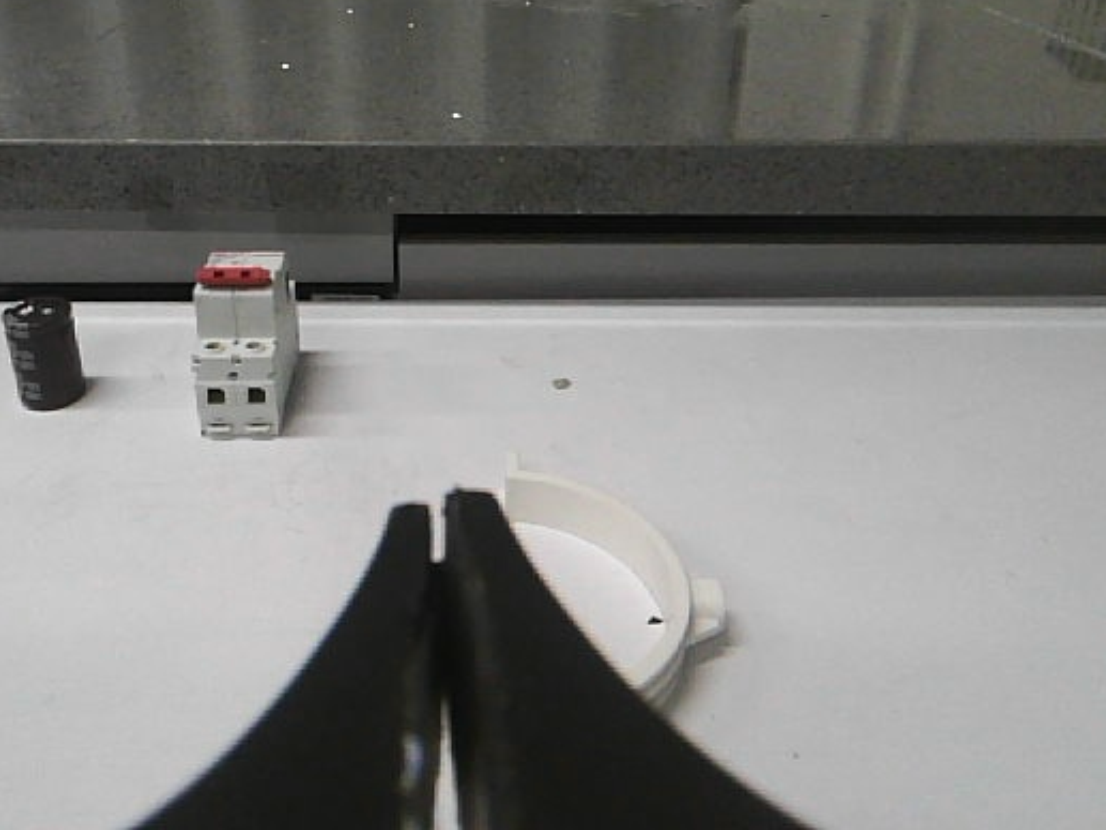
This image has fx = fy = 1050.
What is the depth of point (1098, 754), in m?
0.32
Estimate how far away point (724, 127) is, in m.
0.55
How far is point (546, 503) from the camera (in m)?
0.41
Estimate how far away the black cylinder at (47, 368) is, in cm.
47.8
